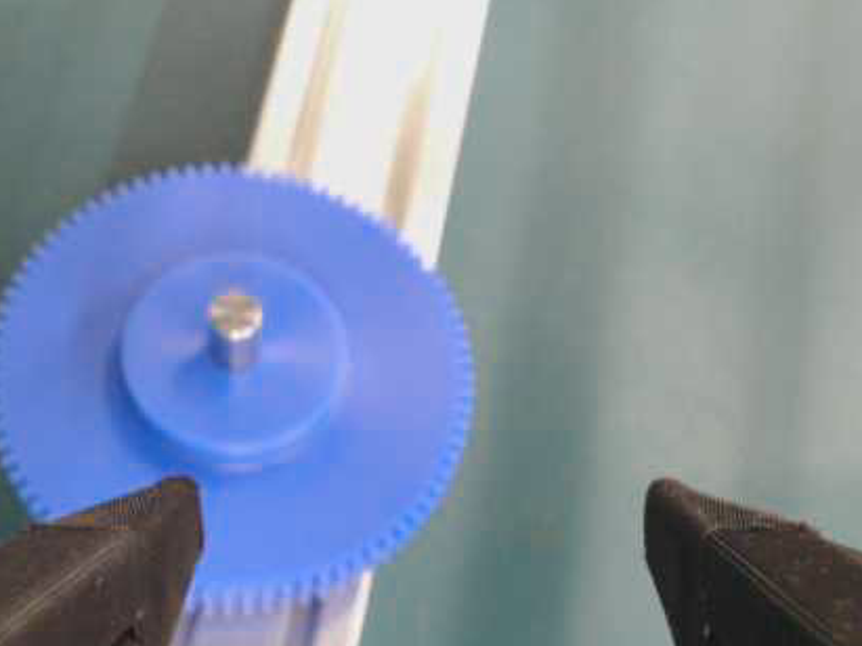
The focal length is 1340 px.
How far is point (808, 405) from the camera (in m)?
0.433
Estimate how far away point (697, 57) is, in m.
0.503
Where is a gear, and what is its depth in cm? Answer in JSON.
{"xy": [219, 326], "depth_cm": 32.4}
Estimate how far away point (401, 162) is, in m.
0.418
